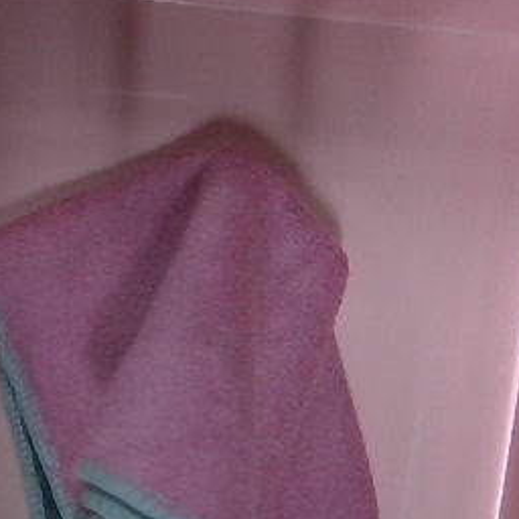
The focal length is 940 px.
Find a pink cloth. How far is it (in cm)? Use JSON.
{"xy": [157, 307], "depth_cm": 28.1}
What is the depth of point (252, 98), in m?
0.31
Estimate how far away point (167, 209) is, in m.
0.31
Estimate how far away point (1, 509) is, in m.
0.33
